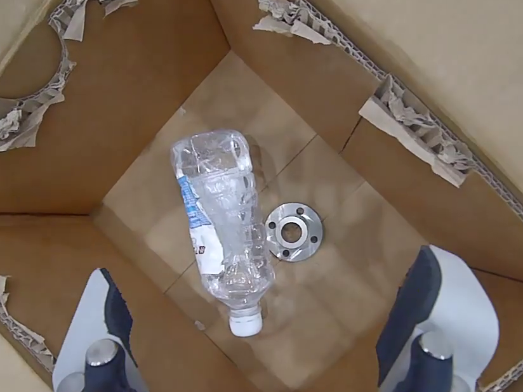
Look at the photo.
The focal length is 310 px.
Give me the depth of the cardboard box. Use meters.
The camera is separated from the cardboard box by 0.174 m.
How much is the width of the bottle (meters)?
The estimated width of the bottle is 0.062 m.
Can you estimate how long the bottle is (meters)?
In the real world, the longest dimension of the bottle is about 0.181 m.
